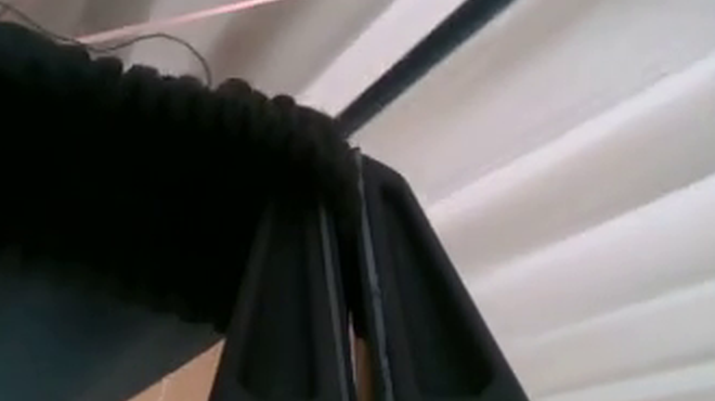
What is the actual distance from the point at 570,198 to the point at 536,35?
243 mm

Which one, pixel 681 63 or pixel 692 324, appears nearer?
pixel 681 63

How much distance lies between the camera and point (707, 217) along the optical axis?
0.846 m

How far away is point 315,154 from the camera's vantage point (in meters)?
0.107

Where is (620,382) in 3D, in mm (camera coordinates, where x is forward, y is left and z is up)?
(1260, -450, -315)

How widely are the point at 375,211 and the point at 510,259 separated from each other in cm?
93.6

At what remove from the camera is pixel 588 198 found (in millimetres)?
856

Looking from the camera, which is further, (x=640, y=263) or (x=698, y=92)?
(x=640, y=263)

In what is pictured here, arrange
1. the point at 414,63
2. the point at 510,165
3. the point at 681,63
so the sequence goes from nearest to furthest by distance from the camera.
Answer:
the point at 414,63 → the point at 681,63 → the point at 510,165

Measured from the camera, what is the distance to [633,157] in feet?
2.578

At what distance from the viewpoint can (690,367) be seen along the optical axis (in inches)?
45.34

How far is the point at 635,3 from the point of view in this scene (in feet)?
2.091

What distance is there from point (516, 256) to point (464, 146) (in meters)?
0.245

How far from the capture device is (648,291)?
1004mm

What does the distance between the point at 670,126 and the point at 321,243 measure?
0.723m

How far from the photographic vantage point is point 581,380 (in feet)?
4.185

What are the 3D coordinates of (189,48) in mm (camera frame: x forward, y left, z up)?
(825, 200, 180)

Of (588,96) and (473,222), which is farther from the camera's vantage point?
(473,222)

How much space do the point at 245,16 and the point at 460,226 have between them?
41.1 centimetres

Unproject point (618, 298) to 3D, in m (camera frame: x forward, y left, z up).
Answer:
(1.039, -0.367, -0.139)

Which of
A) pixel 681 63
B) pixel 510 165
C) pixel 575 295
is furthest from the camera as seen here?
pixel 575 295

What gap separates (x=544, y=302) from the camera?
109.9cm

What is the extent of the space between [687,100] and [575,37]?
0.132 metres
